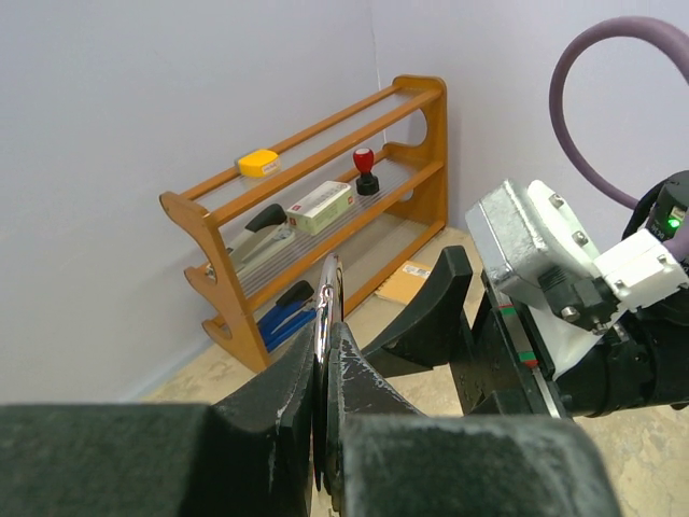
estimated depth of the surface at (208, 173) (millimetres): 661
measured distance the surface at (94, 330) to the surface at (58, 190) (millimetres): 207
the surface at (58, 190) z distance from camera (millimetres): 518
